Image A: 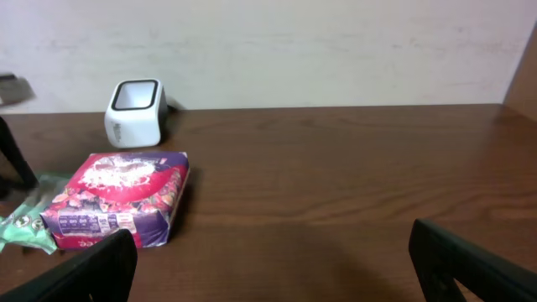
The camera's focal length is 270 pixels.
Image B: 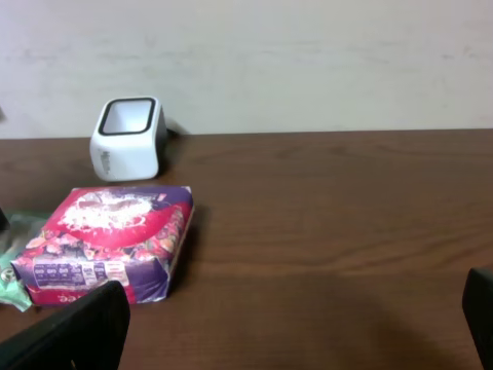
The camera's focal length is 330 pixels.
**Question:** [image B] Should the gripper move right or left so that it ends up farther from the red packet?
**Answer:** right

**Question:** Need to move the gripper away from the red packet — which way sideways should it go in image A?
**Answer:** right

